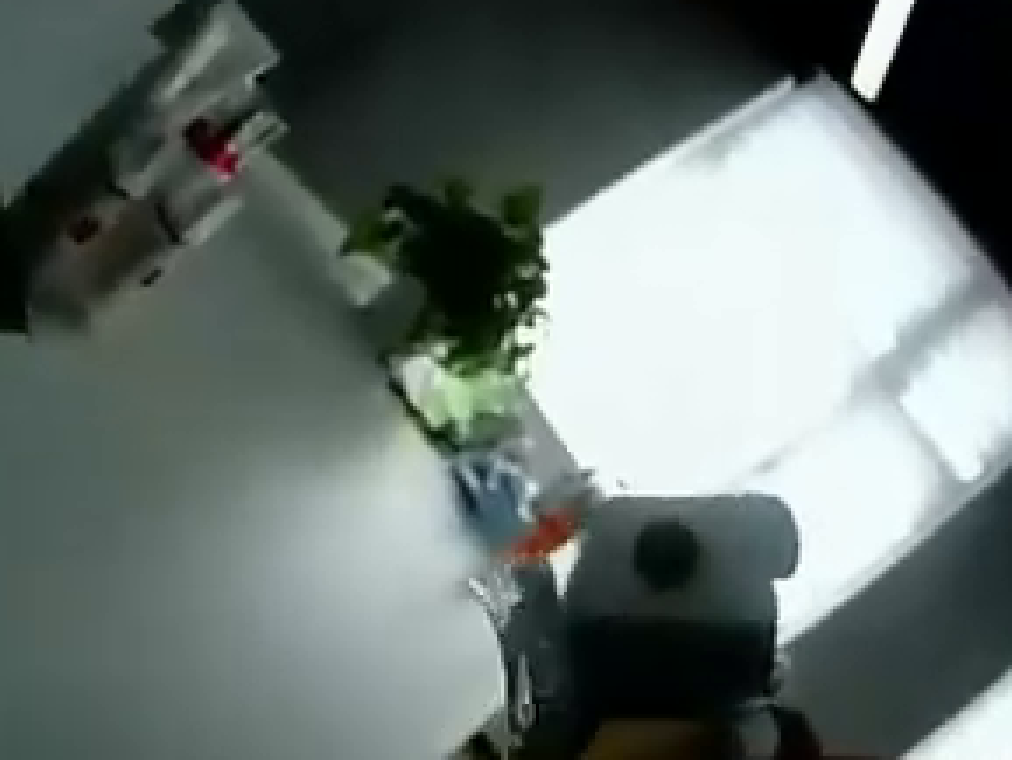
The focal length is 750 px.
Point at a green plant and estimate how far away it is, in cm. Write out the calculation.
Position in the image: (477, 260)
Edge pixels: (444, 187), (444, 362)
Size in pixels = 362 - 187 = 175 px
Physical size: about 30.9 cm
Distance = focal length * physical size / size in pixels = 750 * 30.9 / 175 = 132.4 cm
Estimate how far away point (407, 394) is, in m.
1.170
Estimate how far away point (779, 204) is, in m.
2.643
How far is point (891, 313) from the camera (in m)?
2.530
